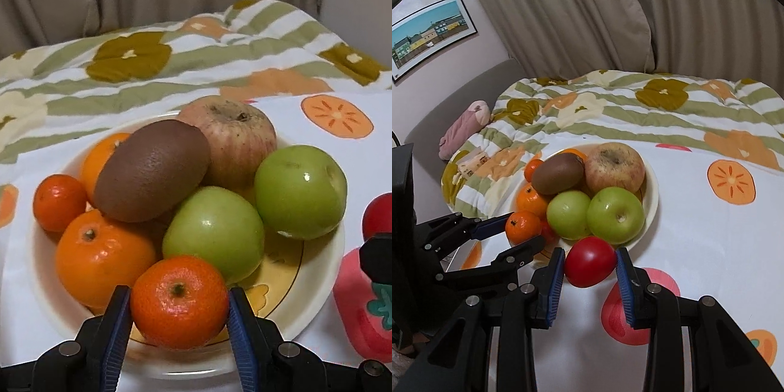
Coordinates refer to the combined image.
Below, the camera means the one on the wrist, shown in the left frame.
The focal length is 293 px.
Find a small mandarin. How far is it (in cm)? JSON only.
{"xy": [178, 301], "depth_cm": 9.9}
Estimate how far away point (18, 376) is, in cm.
6.7
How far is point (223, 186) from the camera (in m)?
0.172
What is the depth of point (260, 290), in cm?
16.5
